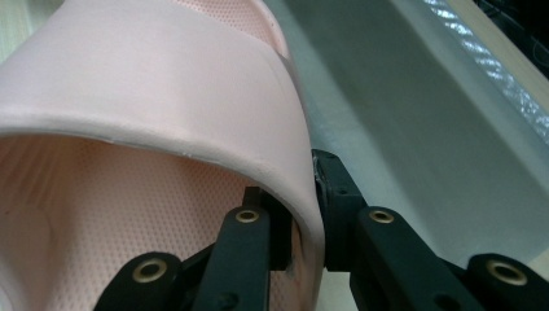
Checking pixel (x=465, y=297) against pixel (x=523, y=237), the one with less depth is pixel (x=465, y=297).
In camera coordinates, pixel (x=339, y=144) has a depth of 22.8 centimetres.
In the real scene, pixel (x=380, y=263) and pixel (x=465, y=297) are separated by 1.5 centimetres, point to point.
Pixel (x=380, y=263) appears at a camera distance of 5.8 centimetres.
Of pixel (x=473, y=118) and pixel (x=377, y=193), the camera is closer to pixel (x=377, y=193).
